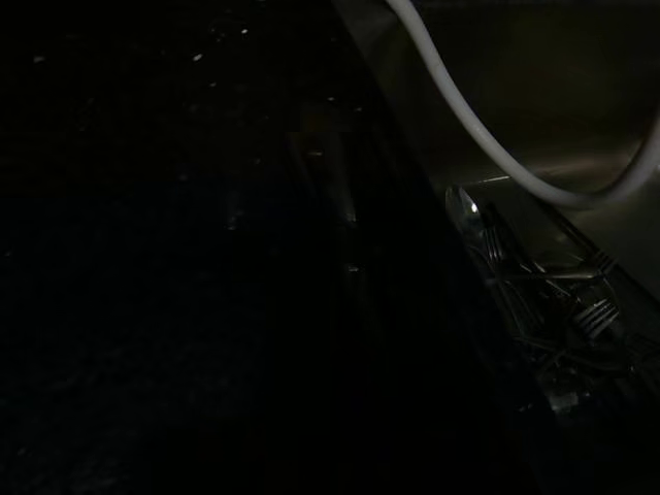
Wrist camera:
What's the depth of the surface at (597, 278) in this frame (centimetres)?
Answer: 37.8 centimetres, roughly.
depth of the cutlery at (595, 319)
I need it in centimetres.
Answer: It's about 34.5 centimetres away.
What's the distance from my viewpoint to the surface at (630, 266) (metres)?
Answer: That's 0.435 metres.
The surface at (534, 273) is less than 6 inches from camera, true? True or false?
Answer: False.
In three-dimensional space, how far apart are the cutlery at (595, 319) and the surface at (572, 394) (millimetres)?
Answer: Roughly 75 millimetres.
